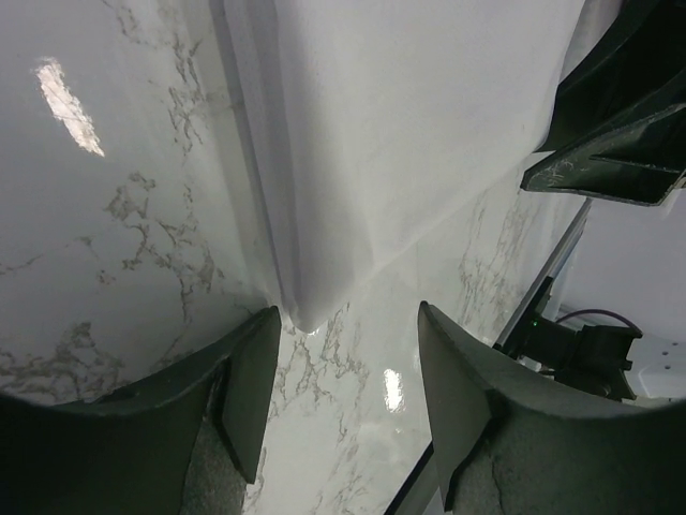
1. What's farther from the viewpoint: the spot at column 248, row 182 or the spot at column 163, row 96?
The spot at column 248, row 182
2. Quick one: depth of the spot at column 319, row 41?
0.107 m
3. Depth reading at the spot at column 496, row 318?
0.468 m
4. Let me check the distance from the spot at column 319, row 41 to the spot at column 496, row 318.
0.418 m
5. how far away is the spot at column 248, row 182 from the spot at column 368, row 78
0.048 m
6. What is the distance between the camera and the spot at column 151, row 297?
0.110 m
